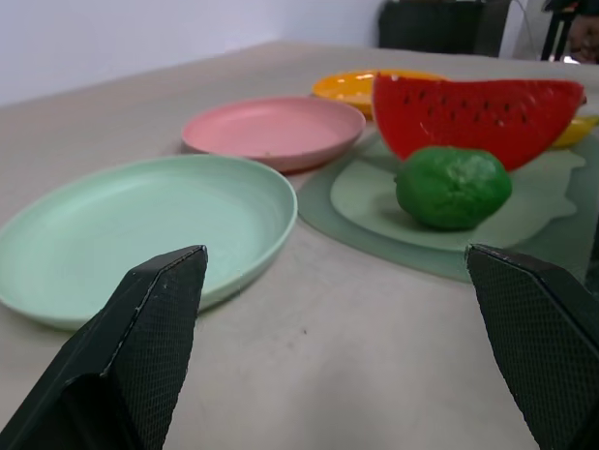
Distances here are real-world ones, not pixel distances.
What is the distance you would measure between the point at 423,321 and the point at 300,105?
1.128 ft

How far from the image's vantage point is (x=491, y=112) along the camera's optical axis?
0.935 ft

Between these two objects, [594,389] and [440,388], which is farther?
[440,388]

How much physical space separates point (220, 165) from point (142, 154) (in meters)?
0.12

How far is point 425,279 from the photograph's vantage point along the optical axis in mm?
223

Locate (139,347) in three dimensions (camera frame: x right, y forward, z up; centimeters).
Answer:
(-2.7, 6.5, -2.1)

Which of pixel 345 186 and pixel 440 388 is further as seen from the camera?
pixel 345 186

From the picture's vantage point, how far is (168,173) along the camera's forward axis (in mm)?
330

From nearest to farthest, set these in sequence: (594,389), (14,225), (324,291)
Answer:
(594,389) → (324,291) → (14,225)

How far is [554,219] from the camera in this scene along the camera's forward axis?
0.848 ft

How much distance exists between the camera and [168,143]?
422mm

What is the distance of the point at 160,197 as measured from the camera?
30.8 cm

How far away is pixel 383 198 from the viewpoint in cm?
29.4

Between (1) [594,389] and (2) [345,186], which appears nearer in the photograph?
(1) [594,389]

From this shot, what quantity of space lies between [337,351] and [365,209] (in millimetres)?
127

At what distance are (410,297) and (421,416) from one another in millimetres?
71

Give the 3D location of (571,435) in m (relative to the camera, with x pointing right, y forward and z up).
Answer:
(0.045, 0.062, -0.035)

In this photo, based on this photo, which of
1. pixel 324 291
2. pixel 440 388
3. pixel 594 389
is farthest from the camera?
pixel 324 291

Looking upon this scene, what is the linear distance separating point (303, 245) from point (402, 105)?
5.91 inches

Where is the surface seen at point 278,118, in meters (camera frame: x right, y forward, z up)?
(-0.026, 0.459, 0.128)

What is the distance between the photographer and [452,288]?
0.21m

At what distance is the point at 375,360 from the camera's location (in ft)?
0.58

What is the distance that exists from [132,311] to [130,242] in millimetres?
213
